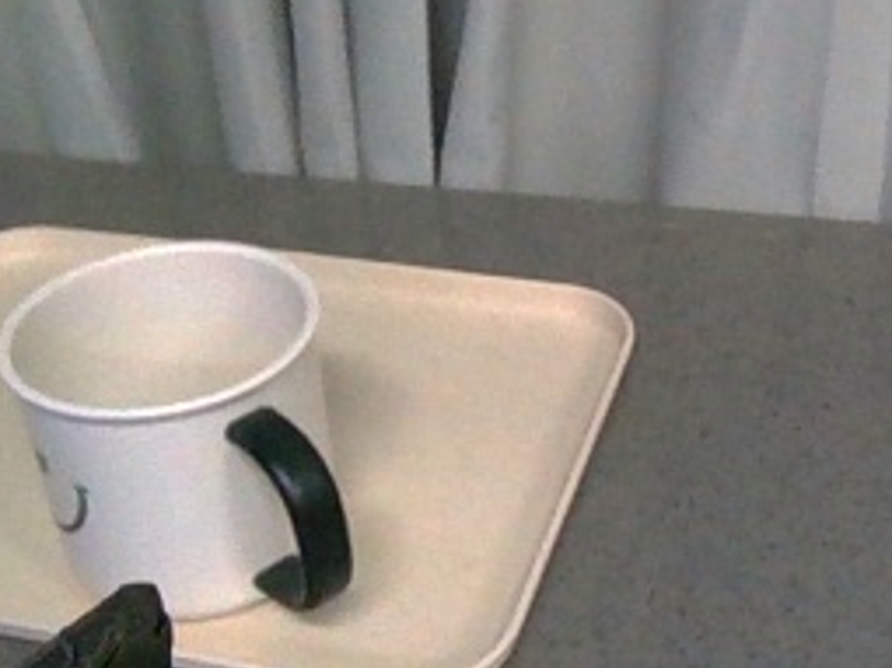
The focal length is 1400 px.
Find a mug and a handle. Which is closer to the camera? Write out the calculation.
Mug: pixel (162, 372), depth ≈ 46.1 cm
Handle: pixel (309, 575), depth ≈ 39.8 cm
Depths: 39.8 < 46.1
Closer to the camera: handle
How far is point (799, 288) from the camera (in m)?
0.606
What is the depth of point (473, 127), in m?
0.668
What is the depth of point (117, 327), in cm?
44.9
